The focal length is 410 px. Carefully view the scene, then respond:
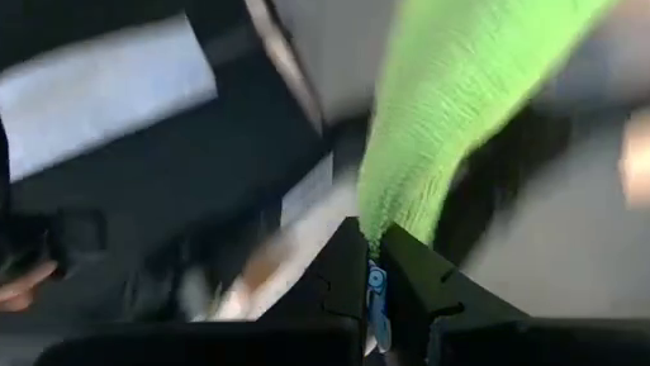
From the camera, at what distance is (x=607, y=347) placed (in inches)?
1.37

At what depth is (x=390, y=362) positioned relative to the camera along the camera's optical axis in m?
0.085

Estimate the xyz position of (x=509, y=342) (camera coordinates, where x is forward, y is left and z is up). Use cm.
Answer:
(3.9, -1.8, -1.5)

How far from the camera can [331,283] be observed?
2.75 inches

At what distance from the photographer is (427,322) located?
0.204 ft

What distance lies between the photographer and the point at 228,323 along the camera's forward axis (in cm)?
3.7

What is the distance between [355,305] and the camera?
0.063 m

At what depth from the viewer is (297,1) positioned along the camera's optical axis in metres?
0.404

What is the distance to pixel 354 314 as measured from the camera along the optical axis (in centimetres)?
6.0

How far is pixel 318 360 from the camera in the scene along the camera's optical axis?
3.6cm
